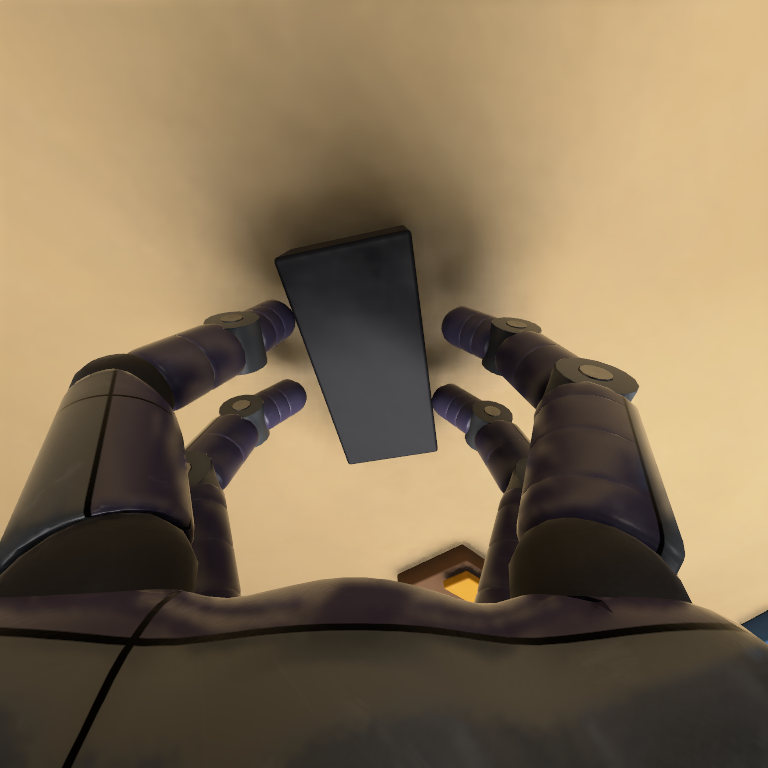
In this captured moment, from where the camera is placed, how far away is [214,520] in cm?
9.0

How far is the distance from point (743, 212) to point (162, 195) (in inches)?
10.99

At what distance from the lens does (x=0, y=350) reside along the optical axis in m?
0.17

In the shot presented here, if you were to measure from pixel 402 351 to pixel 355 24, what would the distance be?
125 millimetres

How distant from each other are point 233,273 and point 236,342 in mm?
70

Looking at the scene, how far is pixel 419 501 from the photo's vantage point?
0.26 metres

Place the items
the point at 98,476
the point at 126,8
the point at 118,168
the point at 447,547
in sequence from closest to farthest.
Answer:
the point at 98,476, the point at 126,8, the point at 118,168, the point at 447,547

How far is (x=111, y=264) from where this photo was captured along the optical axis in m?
0.15

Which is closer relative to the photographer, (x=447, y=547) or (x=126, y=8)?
(x=126, y=8)

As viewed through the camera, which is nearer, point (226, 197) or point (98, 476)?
point (98, 476)

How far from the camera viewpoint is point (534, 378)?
94mm

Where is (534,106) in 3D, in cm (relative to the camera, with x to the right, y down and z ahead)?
(6.2, -11.5, 12.0)

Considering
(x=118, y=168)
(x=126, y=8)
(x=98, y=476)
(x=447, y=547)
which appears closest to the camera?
(x=98, y=476)

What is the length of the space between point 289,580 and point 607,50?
1.502 ft

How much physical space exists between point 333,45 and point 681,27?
0.13 metres

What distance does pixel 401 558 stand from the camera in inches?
12.21

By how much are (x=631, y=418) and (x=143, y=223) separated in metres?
0.21

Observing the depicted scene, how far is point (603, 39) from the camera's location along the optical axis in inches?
4.34

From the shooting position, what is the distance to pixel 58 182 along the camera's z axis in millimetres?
130

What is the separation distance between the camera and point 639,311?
0.553ft

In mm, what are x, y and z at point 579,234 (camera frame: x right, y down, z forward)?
(99, -75, 146)

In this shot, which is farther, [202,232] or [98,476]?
[202,232]

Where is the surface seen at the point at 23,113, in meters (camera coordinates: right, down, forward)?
(-0.146, -0.110, 0.117)
